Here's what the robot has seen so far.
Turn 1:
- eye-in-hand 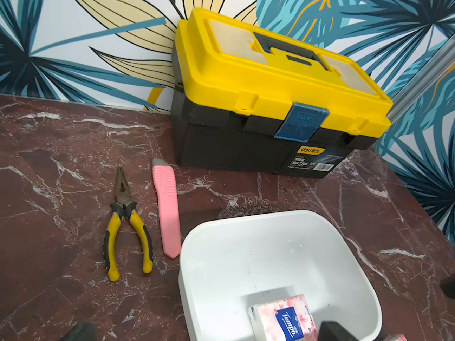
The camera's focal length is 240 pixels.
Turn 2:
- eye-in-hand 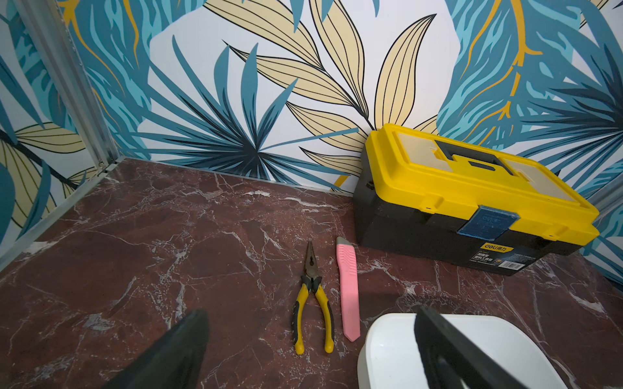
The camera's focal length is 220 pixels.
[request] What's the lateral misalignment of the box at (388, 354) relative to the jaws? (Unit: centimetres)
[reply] right 10.5
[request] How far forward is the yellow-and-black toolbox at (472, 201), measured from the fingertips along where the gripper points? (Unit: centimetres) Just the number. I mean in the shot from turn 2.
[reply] 22.0
